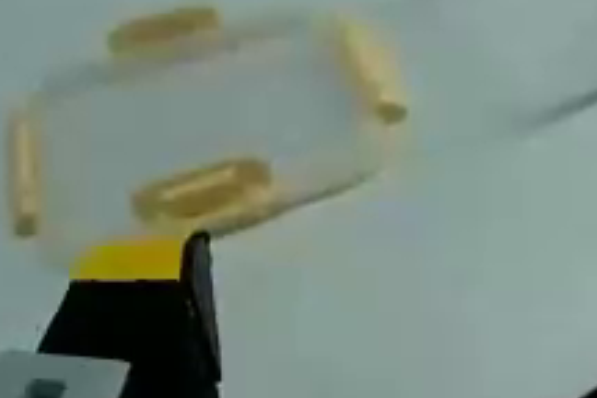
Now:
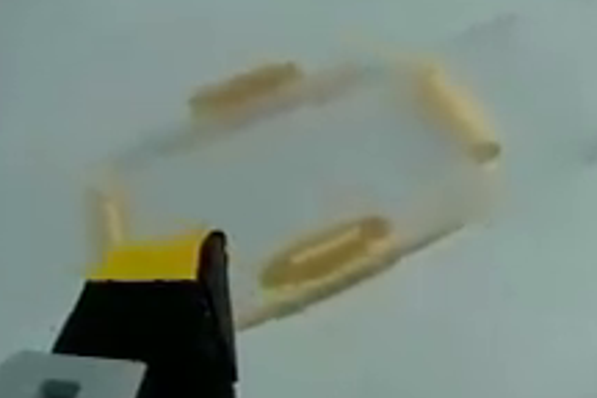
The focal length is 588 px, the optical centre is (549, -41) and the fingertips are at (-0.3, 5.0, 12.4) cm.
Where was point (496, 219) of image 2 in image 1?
[398, 181]
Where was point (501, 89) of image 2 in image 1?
[428, 52]
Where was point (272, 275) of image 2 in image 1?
[142, 207]
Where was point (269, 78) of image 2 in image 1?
[186, 22]
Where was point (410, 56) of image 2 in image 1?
[336, 13]
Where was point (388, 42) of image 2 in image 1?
out of view
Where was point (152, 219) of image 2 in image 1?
[58, 149]
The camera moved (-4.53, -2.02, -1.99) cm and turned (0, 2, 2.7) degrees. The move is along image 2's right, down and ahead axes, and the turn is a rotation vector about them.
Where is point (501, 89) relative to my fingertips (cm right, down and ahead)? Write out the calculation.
Same point in image 1: (428, 52)
Lens distortion: small
Corrected for the turn = (428, 52) rotated by (0, -2, -2.7) degrees = (411, 59)
Disparity in x = 411 − 501 = -90 px
Pixels from centre = 411 − 549 = -138 px
Depth = (focal length × move right − pixels from centre × move ahead) ÷ disparity = (588 × (-4.53) − (-138) × (-1.99)) ÷ (-90) = (-2663.64 − 274.62) ÷ (-90) = -2938.26 ÷ (-90) = 32.6 cm
Right of the camera ≈ -2.7 cm
Down from the camera ≈ 7.4 cm
From the fingertips = (right, down, depth) − fingertips = (-2.7, 7.4, 32.6) − (-0.3, 5.0, 12.4) = (-2.4, 2.4, 20.2) cm
Between the fingers? no
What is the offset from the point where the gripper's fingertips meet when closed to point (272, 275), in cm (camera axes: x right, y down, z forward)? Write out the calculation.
Same point in image 1: (142, 207)
Lens distortion: too large to triangulate
Depth by eye ≈ 18.7 cm
Right of the camera ≈ -10.8 cm
Down from the camera ≈ 12.4 cm
From the fingertips = (right, down, depth) − fingertips = (-10.8, 12.4, 18.7) − (-0.3, 5.0, 12.4) = (-10.5, 7.4, 6.3) cm
Between the fingers? no
